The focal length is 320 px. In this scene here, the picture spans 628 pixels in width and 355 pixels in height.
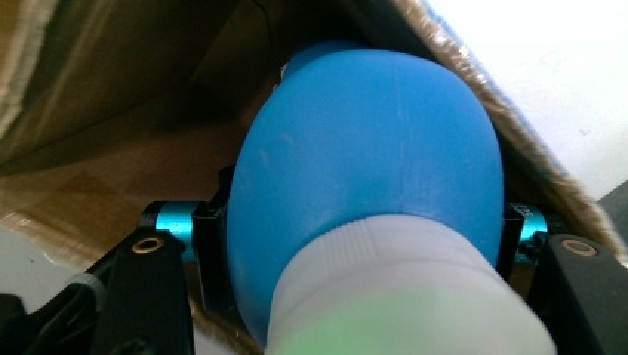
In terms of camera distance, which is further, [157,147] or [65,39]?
[157,147]

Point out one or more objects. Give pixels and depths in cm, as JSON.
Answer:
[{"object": "blue bottle", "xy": [371, 170], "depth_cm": 6.7}]

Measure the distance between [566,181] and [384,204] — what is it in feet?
0.135

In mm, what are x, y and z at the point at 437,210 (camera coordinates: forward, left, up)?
(68, -26, -7)

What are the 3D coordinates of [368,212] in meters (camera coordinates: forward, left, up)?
(0.067, -0.011, -0.007)

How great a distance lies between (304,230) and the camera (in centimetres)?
6.7

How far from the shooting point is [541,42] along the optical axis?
8.26 inches

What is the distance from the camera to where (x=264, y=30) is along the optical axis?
20.6 cm

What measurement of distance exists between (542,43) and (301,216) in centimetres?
23.0

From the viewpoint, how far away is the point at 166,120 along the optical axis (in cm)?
15.8

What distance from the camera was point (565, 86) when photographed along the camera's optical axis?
0.221 metres

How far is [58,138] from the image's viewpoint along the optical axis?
0.325ft

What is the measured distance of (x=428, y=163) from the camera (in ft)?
0.224

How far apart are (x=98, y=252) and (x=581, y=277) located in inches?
4.12

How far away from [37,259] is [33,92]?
0.298 metres

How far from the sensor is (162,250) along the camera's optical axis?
0.071 m

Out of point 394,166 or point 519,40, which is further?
point 519,40

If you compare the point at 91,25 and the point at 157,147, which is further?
the point at 157,147
